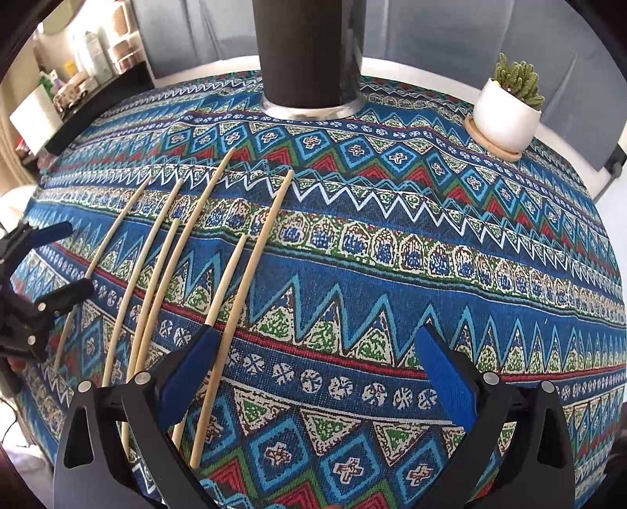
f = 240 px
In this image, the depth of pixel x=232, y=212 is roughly 151 millimeters.
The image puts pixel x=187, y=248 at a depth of 140 millimeters.
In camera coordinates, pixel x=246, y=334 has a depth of 116 millimeters.
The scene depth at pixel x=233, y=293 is 126 millimeters.
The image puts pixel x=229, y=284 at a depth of 128 millimeters.
